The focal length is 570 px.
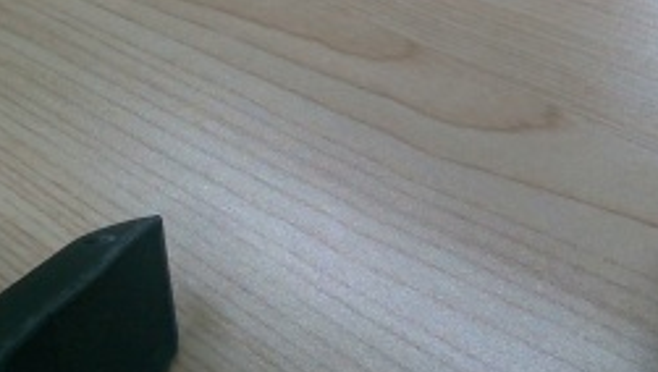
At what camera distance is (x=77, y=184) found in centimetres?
11.8

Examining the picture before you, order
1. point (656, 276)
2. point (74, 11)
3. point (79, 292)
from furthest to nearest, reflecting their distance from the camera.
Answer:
point (74, 11), point (656, 276), point (79, 292)

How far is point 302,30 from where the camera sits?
0.13 m

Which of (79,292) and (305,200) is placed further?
(305,200)

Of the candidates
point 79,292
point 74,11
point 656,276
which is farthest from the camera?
point 74,11

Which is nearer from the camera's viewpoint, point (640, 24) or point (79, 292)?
point (79, 292)

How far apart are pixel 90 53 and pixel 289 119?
0.05 m

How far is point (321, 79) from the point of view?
0.12 m

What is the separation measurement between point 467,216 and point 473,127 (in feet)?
0.07

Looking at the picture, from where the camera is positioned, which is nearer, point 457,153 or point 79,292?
point 79,292

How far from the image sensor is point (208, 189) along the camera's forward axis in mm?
114

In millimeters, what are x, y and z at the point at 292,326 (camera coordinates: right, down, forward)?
(-6, 24, 99)

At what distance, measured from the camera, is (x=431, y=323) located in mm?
96

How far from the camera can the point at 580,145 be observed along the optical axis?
0.356 ft

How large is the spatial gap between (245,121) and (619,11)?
0.286 feet

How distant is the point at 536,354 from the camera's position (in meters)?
0.09

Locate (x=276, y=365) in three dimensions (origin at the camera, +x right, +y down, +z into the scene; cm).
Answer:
(-0.9, 3.0, 9.6)

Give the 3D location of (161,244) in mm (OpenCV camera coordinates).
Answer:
(-24, 9, 85)

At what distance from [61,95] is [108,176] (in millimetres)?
24

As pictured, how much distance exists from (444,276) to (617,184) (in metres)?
0.04

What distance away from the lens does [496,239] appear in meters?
0.10

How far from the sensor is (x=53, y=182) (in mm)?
119

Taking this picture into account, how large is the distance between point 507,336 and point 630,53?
0.228 ft
